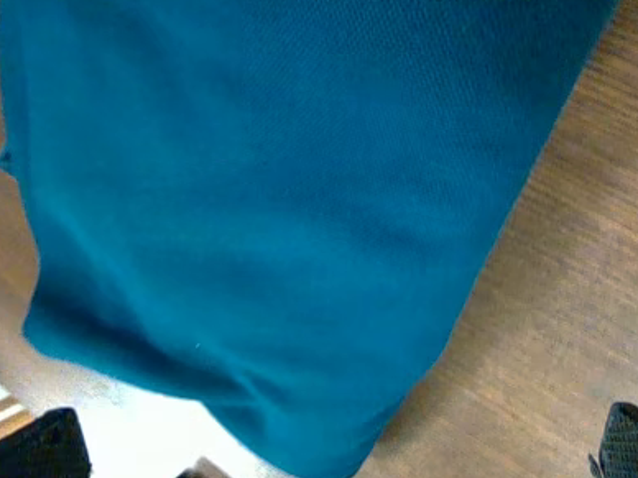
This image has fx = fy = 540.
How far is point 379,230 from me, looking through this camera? 13.6 cm
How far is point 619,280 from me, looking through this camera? 14.6 cm
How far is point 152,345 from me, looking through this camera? 21.2 cm
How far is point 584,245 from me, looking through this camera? 14.8 cm
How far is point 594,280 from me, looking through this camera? 14.9 cm
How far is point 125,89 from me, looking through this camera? 16.4 cm
